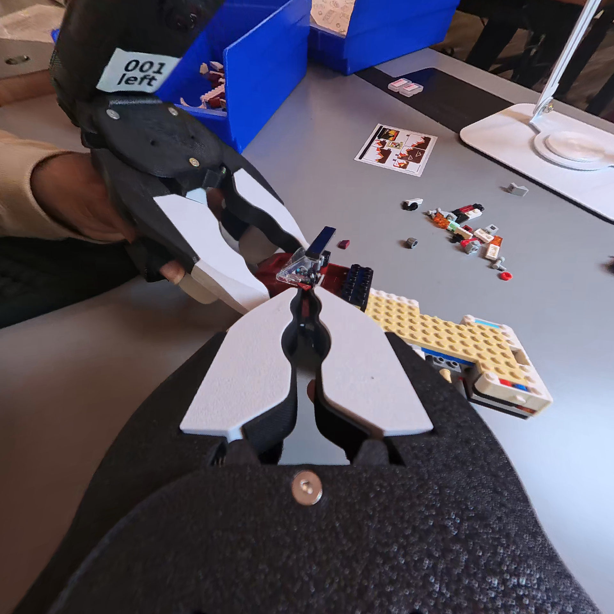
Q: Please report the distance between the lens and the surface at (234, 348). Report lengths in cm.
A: The camera is 8.8 cm from the surface at (234, 348).
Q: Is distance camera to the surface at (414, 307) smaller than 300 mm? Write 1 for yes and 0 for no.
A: 1
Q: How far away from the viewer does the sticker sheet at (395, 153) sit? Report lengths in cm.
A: Looks like 33.0 cm.
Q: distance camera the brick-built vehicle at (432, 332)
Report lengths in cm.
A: It's 15.8 cm away.
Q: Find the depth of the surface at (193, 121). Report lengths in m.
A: 0.173 m or so.
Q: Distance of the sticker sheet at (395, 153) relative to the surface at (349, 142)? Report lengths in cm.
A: 6.4 cm or so.
